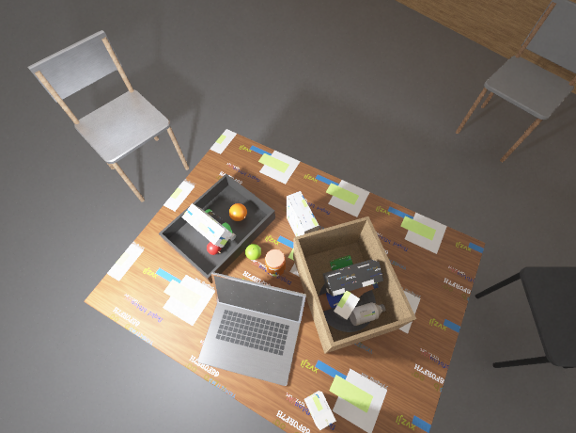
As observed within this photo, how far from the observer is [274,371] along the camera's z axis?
1207mm

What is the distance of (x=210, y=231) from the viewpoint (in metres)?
1.337

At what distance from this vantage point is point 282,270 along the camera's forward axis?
1348mm

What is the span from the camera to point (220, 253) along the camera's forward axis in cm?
143.0

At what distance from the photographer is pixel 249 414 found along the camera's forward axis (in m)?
1.699

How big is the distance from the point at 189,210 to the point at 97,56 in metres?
1.163

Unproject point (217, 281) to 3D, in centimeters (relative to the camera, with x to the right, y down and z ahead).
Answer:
(-25.6, 23.7, 120.2)

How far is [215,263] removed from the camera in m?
1.410

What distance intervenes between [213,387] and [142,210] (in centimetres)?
122.5

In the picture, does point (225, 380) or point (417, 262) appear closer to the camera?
point (225, 380)

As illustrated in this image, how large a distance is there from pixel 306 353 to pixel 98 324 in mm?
1344

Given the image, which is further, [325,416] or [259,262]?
[259,262]

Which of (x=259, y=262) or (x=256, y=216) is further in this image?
(x=256, y=216)

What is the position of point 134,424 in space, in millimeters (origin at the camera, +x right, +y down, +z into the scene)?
(-778, 1058, 1679)

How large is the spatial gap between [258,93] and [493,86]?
5.594 ft

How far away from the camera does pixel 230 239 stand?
4.675ft

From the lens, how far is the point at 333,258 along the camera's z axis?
141.8 cm

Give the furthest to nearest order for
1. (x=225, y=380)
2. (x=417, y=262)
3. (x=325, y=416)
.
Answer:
1. (x=417, y=262)
2. (x=225, y=380)
3. (x=325, y=416)

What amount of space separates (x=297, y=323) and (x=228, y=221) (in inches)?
21.30

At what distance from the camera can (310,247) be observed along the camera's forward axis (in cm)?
133.4

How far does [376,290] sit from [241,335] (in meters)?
0.570

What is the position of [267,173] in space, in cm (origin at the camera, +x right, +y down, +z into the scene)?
(-10.1, -20.9, 162.6)

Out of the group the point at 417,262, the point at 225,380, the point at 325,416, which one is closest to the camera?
the point at 325,416
